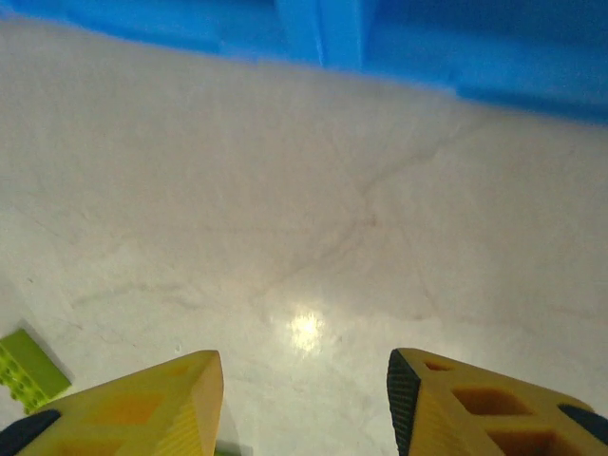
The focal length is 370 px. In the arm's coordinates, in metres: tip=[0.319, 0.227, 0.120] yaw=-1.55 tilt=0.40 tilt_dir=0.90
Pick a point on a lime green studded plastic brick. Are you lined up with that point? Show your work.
Lime green studded plastic brick: at (28, 369)
Going straight down, the gripper lands at: (368, 256)
Offset right in the picture: about -0.258 m
Offset up in the picture: about -0.110 m
Picture right, in the arm's axes = (cos(yaw), sin(yaw)) = (cos(-1.55), sin(-1.55)) = (0.021, -1.000)
Picture up, in the arm's axes = (-sin(yaw), cos(yaw)) = (1.000, 0.021)
Move = offset right * picture right + offset up * picture up = -0.258 * (0.021, -1.000) + (-0.110) * (1.000, 0.021) = (-0.115, 0.256) m
Target = tip + move = (0.319, 0.227) + (-0.115, 0.256) = (0.204, 0.483) m
Length of the move = sqrt((-0.115)^2 + 0.256^2) = 0.281 m
Lined up (within 0.02 m)? 0.281 >= 0.02, so no
